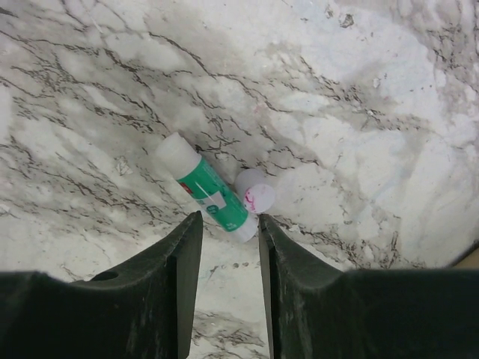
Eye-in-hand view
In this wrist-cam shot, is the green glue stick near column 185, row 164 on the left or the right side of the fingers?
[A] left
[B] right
[A]

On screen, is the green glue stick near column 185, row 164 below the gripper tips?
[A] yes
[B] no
[B]

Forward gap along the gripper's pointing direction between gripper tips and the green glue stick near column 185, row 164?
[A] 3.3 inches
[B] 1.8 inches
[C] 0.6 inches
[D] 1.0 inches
[D]

